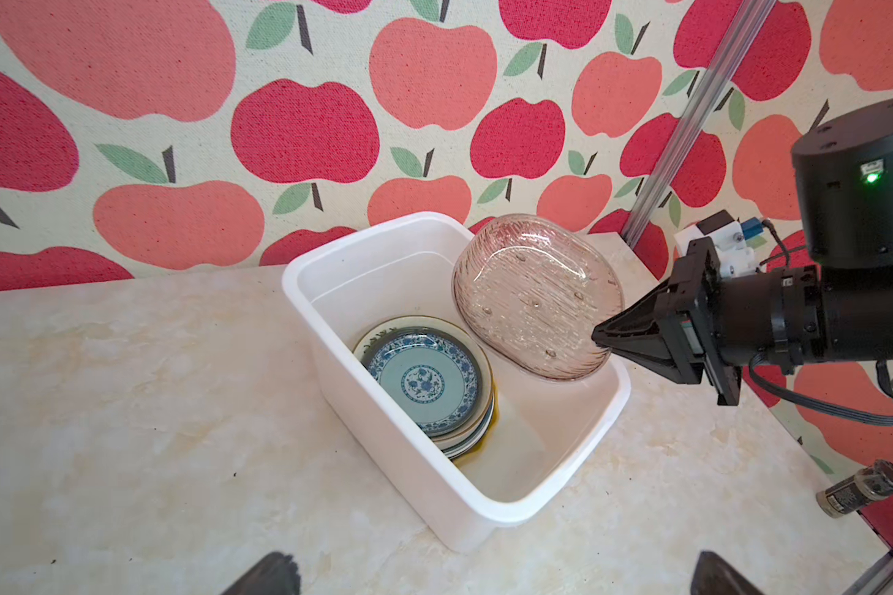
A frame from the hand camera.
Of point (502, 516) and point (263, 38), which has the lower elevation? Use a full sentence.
The one that's lower is point (502, 516).
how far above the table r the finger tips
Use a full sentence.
The fingertips are 0.381 metres off the table.
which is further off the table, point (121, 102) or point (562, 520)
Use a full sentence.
The one that's higher is point (121, 102).
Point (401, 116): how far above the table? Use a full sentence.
Measured up from the table, point (401, 116) is at 0.214 metres.
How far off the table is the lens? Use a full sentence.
The lens's height over the table is 0.482 metres.
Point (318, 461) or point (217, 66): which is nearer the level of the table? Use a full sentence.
Of point (318, 461) and point (217, 66), point (318, 461) is lower.
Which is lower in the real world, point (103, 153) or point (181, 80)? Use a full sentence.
The one that's lower is point (103, 153).
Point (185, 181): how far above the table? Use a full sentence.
Relative to the table, the height of point (185, 181) is 0.128 metres.
